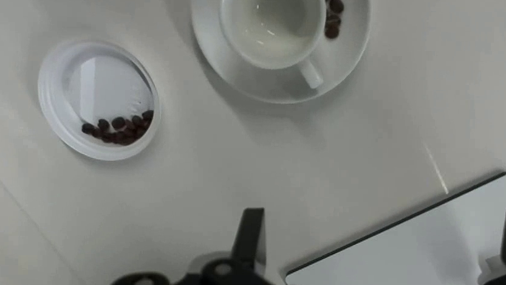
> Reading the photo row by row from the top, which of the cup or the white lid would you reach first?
the cup
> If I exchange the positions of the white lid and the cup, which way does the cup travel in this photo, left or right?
left
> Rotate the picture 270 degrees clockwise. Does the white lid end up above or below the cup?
below
